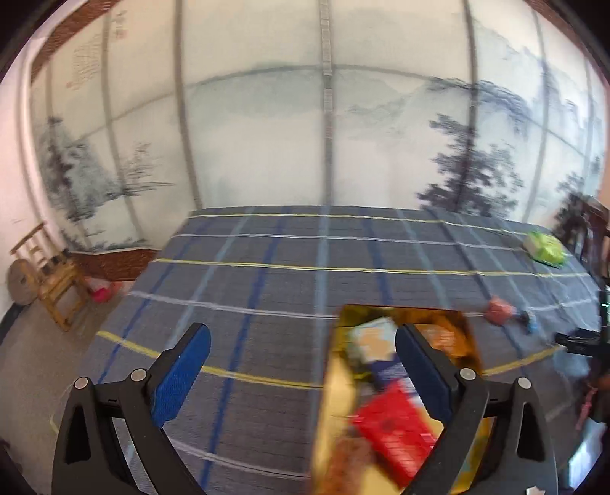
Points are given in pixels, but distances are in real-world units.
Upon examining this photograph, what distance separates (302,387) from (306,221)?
1.383ft

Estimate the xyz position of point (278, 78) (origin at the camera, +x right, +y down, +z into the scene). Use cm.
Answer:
(-7.5, -54.1, 54.6)

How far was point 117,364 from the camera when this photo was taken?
25.0 centimetres

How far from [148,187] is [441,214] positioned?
1.14m

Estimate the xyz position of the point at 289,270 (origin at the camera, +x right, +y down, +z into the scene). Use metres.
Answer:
(-0.025, 0.020, 0.430)

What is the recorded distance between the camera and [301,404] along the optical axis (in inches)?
9.06

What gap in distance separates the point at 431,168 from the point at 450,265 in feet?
1.36

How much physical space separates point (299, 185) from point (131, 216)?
875 mm

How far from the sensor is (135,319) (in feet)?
1.07

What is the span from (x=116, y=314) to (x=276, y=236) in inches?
15.24

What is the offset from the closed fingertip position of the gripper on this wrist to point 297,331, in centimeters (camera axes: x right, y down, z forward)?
(-0.9, 6.6, 18.9)

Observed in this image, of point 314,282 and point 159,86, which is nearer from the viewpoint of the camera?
point 314,282

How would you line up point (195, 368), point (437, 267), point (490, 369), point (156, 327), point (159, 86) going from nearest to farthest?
1. point (195, 368)
2. point (490, 369)
3. point (156, 327)
4. point (437, 267)
5. point (159, 86)

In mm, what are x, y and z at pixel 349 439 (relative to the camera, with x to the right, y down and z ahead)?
(48, 188, 188)

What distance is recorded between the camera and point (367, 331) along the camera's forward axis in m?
0.27

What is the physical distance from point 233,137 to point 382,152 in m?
0.48

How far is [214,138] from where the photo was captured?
0.67 m

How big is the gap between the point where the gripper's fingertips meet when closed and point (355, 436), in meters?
0.17

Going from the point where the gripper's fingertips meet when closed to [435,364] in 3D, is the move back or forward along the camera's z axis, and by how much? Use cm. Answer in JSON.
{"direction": "back", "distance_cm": 6.2}

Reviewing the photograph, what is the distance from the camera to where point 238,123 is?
0.64m

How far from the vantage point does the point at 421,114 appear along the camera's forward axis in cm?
56.0

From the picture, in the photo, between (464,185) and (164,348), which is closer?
(164,348)

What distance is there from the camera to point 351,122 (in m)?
0.62

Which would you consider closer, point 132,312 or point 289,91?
point 132,312

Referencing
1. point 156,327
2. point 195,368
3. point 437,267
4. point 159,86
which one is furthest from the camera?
point 159,86

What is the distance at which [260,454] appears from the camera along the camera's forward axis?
0.18 m

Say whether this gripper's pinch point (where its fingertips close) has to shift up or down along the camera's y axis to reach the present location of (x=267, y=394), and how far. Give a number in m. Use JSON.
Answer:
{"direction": "down", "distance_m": 0.124}
